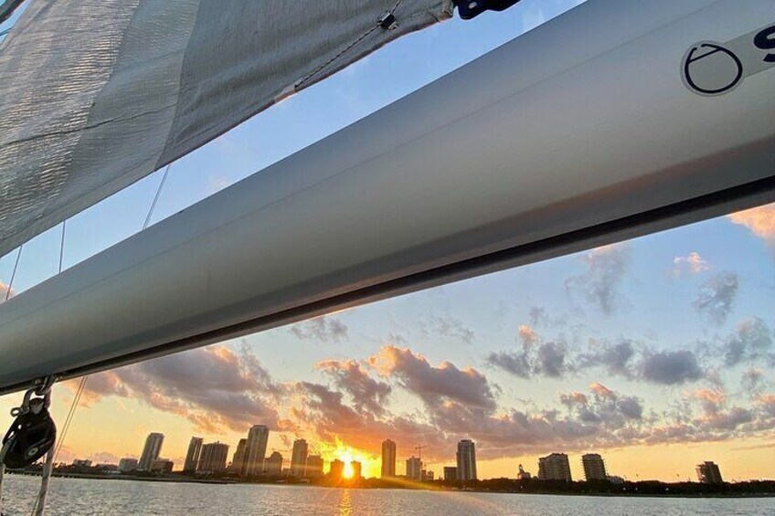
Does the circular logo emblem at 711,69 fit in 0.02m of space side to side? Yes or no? no
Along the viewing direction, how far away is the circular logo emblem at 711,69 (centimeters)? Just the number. 46.6
